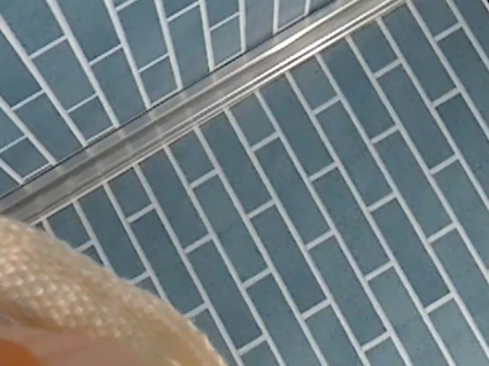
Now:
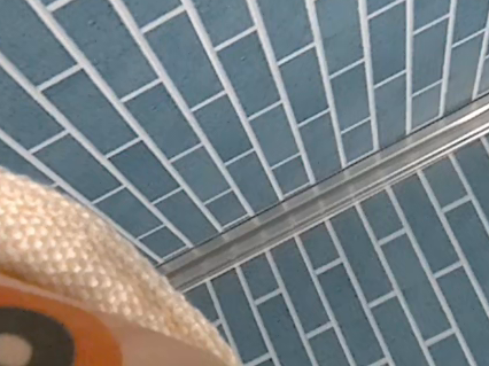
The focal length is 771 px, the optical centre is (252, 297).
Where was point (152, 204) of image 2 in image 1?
out of view
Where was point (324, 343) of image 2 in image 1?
hidden
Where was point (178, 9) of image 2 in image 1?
out of view
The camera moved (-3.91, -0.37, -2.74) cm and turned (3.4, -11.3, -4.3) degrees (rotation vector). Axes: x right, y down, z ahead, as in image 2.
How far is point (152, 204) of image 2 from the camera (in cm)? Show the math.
Same point in image 1: out of view, so can't triangulate
Depth ≈ 75.1 cm
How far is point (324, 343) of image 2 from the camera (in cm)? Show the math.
Same point in image 1: hidden, so can't triangulate
Depth ≈ 86.5 cm
